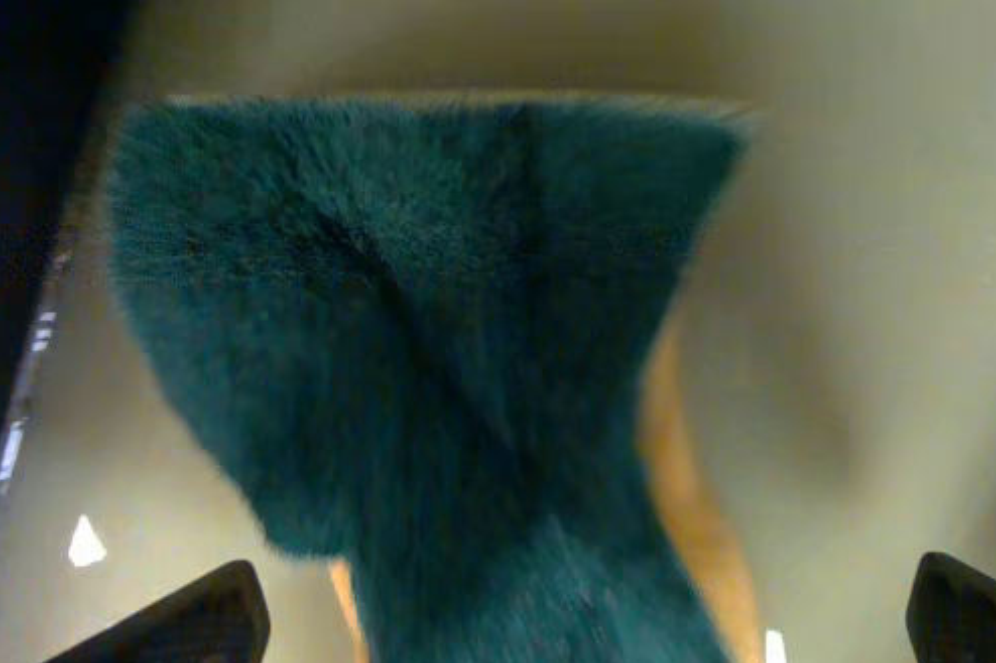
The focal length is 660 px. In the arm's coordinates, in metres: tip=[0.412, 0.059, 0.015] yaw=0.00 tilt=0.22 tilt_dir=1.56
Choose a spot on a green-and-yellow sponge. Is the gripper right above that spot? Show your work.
Green-and-yellow sponge: pixel (430, 343)
Where the gripper would land: (587, 532)
Offset right in the image ≈ -0.024 m
Offset up in the image ≈ 0.035 m
Image right, in the arm's axes = (cos(yaw), sin(yaw)) = (cos(0.00), sin(0.00)) = (1.000, 0.000)
Image up, in the arm's axes = (-sin(yaw), cos(yaw)) = (0.000, 1.000)
Move = offset right * image right + offset up * image up = -0.024 * (1.000, 0.000) + 0.035 * (0.000, 1.000) = (-0.024, 0.035) m
New position = tip + move = (0.412, 0.059) + (-0.024, 0.035) = (0.388, 0.094) m
Length of the move = sqrt((-0.024)^2 + 0.035^2) = 0.042 m
Lined up (within 0.02 m)? 0.042 >= 0.02, so no
